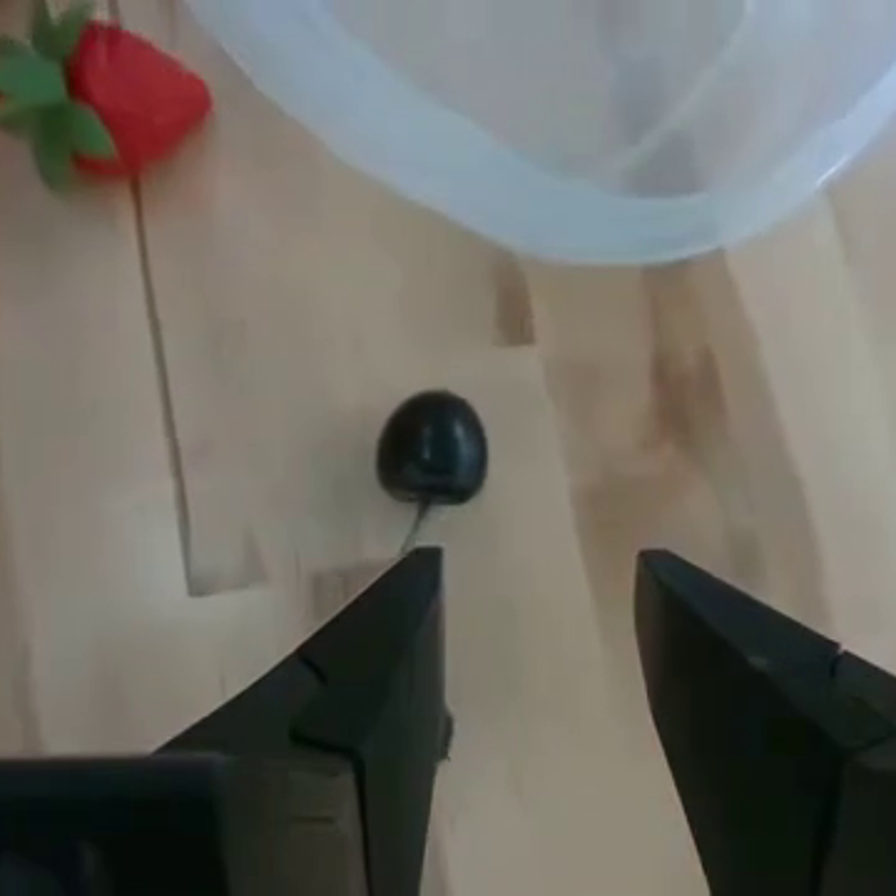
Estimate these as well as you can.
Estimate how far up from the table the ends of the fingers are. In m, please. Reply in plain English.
I'd estimate 0.076 m.
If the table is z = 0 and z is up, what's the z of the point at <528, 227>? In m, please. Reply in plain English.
Its height is 0.038 m.
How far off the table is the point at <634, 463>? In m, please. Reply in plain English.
Its height is 0.000 m.
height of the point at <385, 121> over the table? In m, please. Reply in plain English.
Its height is 0.039 m.
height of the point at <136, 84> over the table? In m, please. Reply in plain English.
Its height is 0.026 m.
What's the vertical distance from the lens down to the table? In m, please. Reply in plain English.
It's 0.183 m up.
